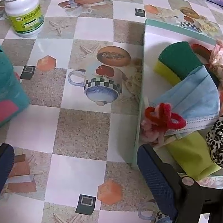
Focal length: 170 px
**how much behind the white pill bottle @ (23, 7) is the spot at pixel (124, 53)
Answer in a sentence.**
In this image, the spot at pixel (124, 53) is behind the white pill bottle @ (23, 7) by roughly 2.6 inches.

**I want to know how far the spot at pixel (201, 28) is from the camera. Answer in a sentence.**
Measured from the camera, the spot at pixel (201, 28) is 12.3 inches away.

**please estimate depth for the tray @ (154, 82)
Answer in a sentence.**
From where the picture was taken, the tray @ (154, 82) is about 9.7 inches away.

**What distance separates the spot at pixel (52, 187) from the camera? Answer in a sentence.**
From the lens, the spot at pixel (52, 187) is about 7.2 inches away.

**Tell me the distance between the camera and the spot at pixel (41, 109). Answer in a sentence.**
The range from the camera to the spot at pixel (41, 109) is 8.5 inches.

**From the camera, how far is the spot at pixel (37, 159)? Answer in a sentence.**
The spot at pixel (37, 159) lies at roughly 7.6 inches from the camera.

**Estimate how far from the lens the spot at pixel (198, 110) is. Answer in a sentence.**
Seen from the camera, the spot at pixel (198, 110) lies at a depth of 7.7 inches.

